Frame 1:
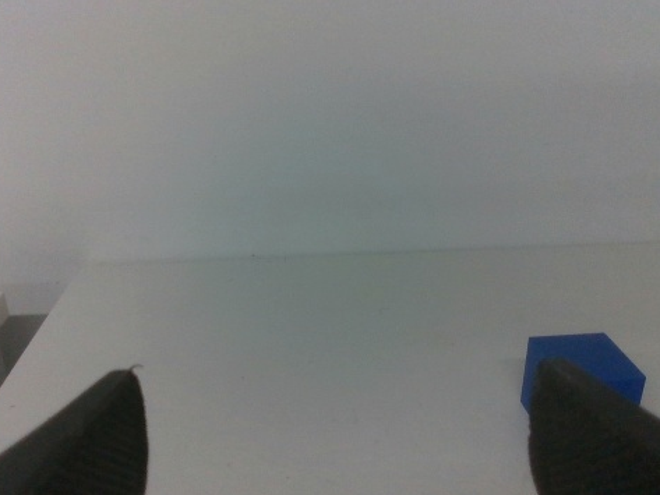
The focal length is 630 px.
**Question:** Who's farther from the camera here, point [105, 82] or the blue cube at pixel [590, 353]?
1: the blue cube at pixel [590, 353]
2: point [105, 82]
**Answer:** 2

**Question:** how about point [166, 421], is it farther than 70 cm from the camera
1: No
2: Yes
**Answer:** 1

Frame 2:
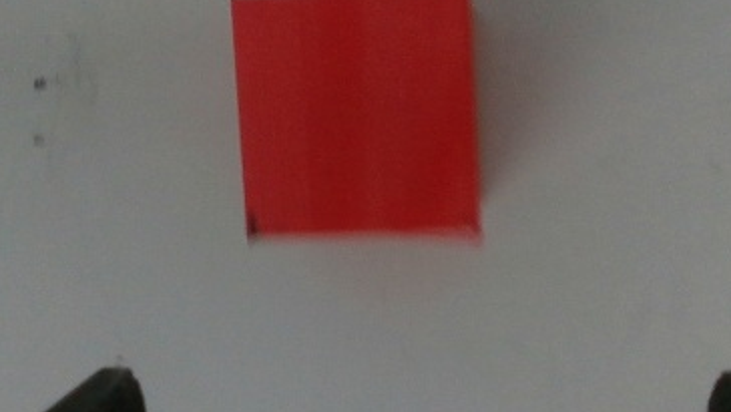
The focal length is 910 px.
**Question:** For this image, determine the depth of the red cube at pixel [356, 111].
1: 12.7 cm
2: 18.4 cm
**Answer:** 2

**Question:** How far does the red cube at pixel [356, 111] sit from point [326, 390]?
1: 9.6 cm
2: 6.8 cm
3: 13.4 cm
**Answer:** 1

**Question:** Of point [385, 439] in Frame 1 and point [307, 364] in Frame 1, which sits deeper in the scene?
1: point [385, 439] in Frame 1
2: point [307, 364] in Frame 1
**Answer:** 2

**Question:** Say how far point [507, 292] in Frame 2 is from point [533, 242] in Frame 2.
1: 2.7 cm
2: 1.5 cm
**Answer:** 2

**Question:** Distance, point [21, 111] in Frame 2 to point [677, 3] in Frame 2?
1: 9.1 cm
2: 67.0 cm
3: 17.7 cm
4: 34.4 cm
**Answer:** 3

